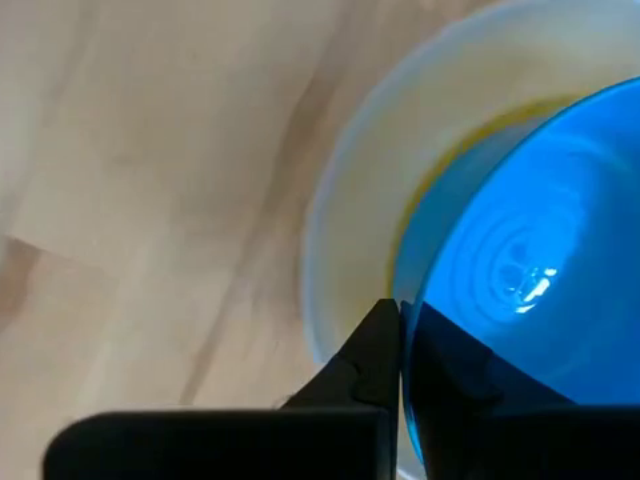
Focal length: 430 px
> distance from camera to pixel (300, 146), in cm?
The camera is 17.0 centimetres from pixel (300, 146).
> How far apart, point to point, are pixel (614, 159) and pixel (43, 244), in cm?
roughly 20.1 centimetres
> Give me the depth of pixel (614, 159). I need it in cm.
Approximately 12.1 centimetres.
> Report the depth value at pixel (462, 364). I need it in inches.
The depth is 2.7 inches.
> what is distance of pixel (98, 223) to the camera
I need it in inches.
About 6.8 inches from the camera.
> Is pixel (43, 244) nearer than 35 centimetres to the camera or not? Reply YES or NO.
YES
